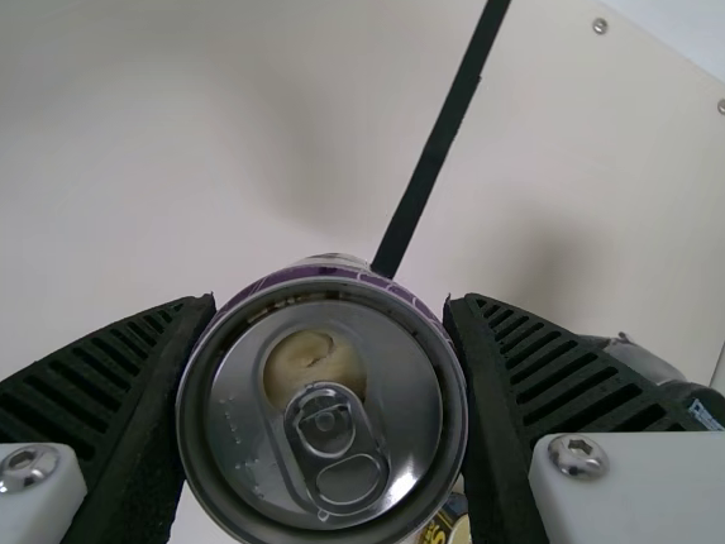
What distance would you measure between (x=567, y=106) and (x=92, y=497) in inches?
16.81

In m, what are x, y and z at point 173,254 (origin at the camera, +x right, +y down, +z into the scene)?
(-0.126, -0.011, 0.334)

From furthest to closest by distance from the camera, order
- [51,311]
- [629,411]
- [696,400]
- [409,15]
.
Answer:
[409,15], [51,311], [696,400], [629,411]

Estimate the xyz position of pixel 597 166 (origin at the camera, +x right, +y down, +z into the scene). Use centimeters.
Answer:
(19.5, -8.7, 40.8)

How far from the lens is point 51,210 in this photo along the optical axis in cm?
31.9

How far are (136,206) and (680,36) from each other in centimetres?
45.4

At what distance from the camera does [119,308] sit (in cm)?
32.5

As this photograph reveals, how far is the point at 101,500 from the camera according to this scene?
66mm

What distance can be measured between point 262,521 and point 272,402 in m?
0.022

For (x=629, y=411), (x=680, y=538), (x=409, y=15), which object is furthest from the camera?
(x=409, y=15)

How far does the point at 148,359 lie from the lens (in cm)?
9.3

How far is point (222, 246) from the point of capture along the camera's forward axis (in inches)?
13.42

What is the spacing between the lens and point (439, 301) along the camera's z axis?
37.3 cm

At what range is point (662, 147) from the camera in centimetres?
42.3

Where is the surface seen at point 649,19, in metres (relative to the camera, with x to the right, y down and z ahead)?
(0.241, -0.212, 0.411)

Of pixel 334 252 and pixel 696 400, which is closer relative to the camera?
pixel 696 400

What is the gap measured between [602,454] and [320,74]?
345 millimetres

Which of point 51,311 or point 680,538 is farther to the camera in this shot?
point 51,311

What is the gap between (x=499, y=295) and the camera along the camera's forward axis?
385mm

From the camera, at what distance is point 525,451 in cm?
7.1

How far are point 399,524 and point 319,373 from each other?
33 mm

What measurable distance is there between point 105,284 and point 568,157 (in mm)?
359

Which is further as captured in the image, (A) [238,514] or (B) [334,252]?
(B) [334,252]
